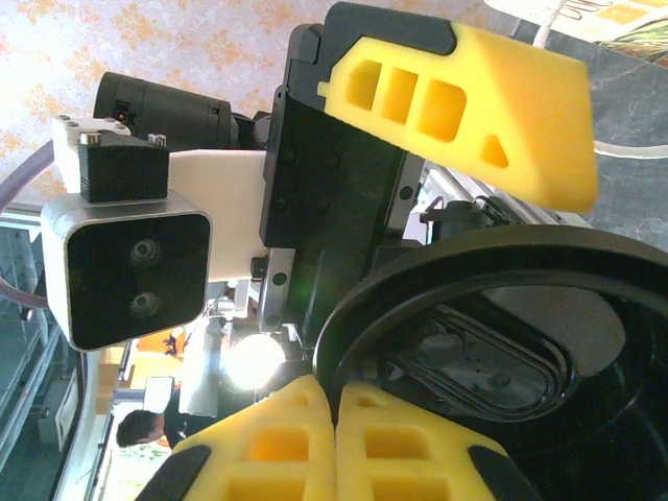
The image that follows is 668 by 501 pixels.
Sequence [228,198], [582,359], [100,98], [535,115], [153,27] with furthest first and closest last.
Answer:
1. [153,27]
2. [100,98]
3. [228,198]
4. [582,359]
5. [535,115]

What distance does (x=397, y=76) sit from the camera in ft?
0.289

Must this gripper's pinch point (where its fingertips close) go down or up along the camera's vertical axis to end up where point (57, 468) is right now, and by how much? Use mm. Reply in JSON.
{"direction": "down", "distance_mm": 2125}

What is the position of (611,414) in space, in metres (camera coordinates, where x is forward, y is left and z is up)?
(0.104, -0.070, -0.043)

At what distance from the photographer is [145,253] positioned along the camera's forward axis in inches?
4.73

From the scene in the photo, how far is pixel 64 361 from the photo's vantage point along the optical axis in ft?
14.404

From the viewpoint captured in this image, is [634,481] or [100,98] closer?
[634,481]

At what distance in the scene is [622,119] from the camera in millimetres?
424

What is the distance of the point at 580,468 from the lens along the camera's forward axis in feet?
0.359

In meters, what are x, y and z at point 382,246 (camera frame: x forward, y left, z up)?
(0.157, -0.017, 0.000)

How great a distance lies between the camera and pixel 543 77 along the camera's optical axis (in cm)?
7.5

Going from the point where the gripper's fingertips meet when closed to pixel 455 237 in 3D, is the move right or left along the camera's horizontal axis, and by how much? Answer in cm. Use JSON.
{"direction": "right", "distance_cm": 2.2}

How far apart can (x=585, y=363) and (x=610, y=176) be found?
416 mm

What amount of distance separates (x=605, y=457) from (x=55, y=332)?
5.313 meters

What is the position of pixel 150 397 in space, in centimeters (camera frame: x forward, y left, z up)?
(294.9, 136.5, -109.3)

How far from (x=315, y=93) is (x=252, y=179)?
0.052 m

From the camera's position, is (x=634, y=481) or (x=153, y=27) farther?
(x=153, y=27)

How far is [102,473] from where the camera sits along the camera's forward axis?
3.013m

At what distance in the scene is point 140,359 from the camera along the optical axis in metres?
3.511

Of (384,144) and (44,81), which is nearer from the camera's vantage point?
(384,144)

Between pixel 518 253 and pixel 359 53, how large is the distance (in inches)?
2.30

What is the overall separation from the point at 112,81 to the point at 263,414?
0.542 ft

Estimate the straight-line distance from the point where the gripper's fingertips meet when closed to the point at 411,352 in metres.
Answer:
0.020

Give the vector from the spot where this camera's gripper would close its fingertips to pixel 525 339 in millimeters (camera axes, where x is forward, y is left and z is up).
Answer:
(1, -43, 14)

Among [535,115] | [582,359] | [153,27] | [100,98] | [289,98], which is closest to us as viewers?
[535,115]

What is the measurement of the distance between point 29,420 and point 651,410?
5386 millimetres

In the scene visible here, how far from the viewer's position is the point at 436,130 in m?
0.084
